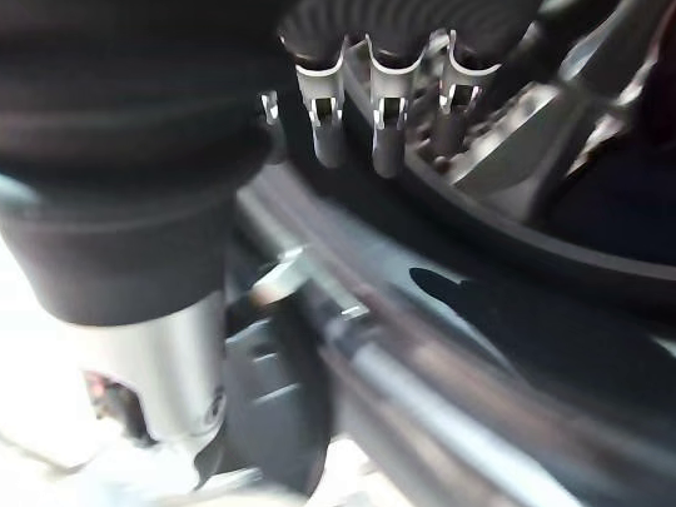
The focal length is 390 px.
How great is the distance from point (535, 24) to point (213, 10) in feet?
0.746

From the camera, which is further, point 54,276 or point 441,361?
point 441,361

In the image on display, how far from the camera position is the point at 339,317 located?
0.547ft

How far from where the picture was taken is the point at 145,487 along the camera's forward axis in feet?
0.481

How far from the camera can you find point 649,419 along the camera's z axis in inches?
5.22

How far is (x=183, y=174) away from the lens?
0.067 meters

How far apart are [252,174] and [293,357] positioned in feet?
0.328

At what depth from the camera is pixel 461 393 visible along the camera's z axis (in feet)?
0.459

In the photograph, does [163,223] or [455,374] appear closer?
[163,223]

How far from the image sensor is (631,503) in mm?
128

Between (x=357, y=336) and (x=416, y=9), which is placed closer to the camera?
(x=416, y=9)

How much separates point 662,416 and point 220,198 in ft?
0.520

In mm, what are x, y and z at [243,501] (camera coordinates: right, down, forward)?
(-40, 106, 168)

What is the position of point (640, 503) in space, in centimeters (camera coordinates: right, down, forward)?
(9.9, 8.2, 12.7)

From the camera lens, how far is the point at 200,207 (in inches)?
2.86

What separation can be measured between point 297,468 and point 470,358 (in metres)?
0.085

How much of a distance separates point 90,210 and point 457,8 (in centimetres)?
6.7

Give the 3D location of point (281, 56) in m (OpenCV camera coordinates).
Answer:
(-0.009, -0.030, 0.060)

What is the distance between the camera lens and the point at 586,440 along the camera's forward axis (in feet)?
0.435

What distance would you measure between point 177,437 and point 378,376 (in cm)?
7.5

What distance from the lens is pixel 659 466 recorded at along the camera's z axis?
126mm
